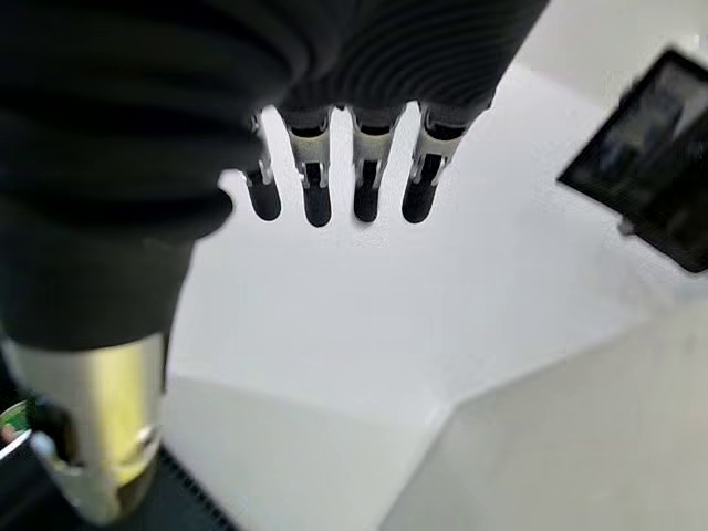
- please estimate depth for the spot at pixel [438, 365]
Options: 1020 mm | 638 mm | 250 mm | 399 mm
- 638 mm
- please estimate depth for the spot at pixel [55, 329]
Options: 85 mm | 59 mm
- 59 mm
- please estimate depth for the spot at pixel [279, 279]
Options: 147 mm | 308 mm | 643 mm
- 643 mm
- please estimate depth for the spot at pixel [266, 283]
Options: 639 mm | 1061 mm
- 639 mm
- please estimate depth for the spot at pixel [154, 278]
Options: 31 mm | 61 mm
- 61 mm
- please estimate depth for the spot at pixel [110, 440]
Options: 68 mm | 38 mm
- 68 mm
